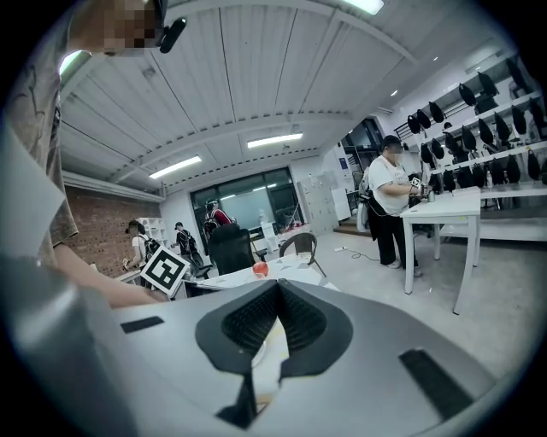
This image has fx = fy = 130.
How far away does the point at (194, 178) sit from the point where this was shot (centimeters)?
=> 355.3 cm
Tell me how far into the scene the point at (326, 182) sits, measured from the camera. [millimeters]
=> 3757 mm
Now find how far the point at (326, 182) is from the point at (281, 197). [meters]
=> 1.498 m
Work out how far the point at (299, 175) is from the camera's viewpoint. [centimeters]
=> 408.3 cm
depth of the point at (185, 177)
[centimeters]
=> 334.4 cm
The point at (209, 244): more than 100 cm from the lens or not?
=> Yes
